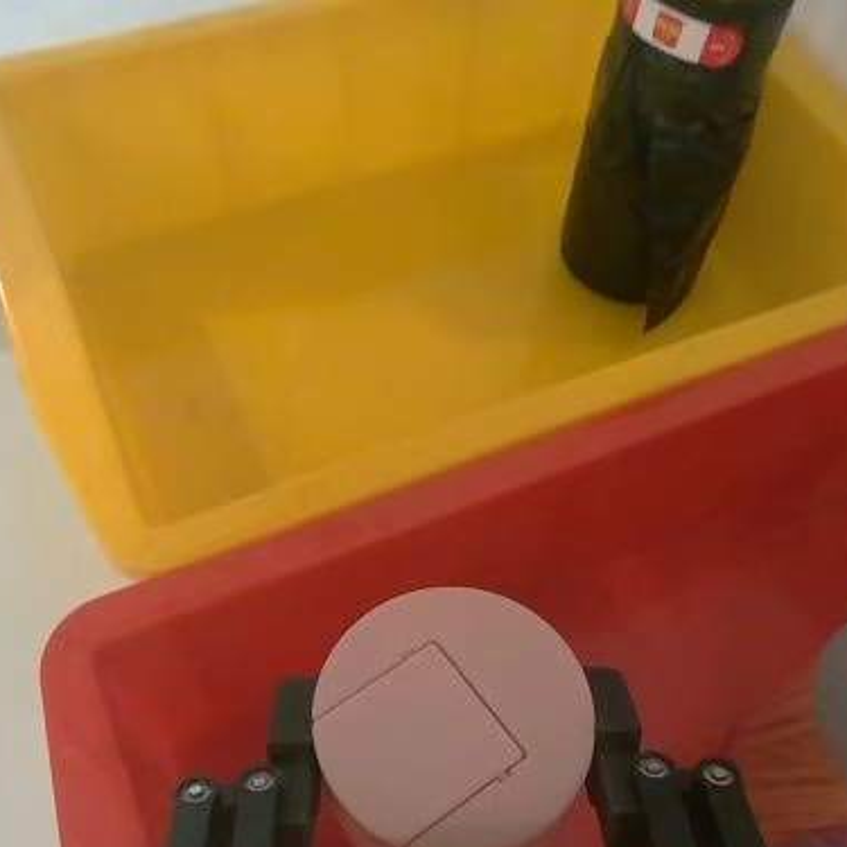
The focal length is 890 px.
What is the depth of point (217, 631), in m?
0.188
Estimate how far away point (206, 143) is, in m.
0.292
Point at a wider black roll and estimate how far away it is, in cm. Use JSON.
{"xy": [678, 77], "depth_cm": 22.9}
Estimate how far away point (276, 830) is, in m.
0.145
